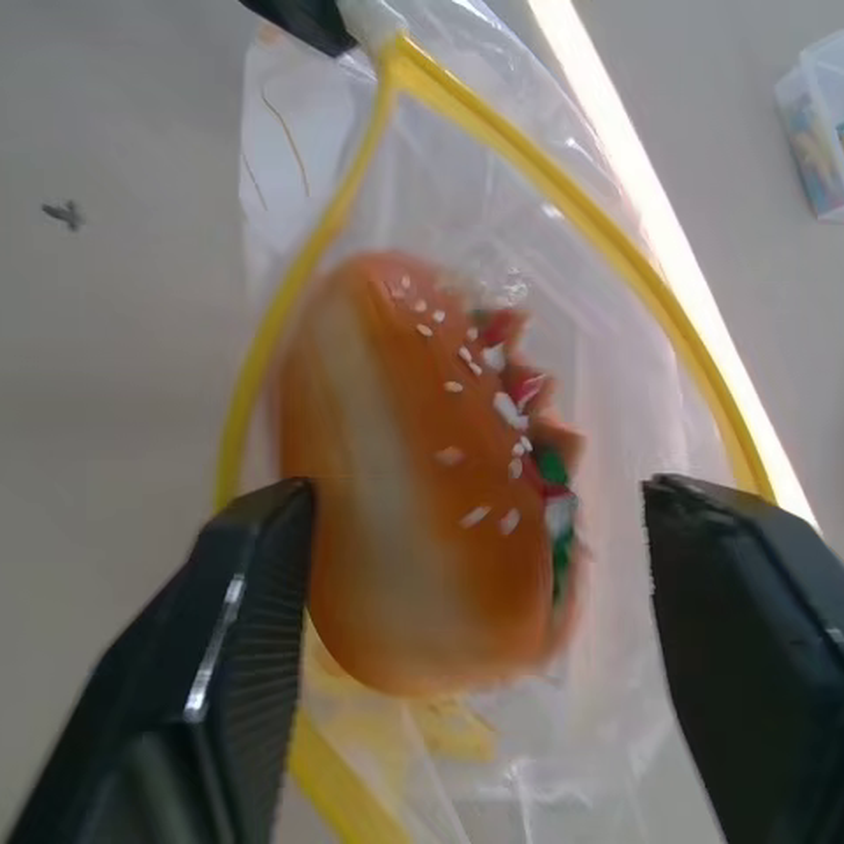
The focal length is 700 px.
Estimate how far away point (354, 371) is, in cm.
10.5
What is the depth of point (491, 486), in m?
0.10
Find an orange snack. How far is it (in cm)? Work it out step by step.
Position in the image: (401, 417)
Opposite edges: (391, 254), (476, 685)
Size in the image = sqrt((476 - 391)^2 + (685 - 254)^2) = 439 px
Real size: about 6.9 cm
Depth = focal length * real size / size in the image = 700 * 6.9 / 439 = 11.0 cm
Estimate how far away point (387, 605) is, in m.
0.10
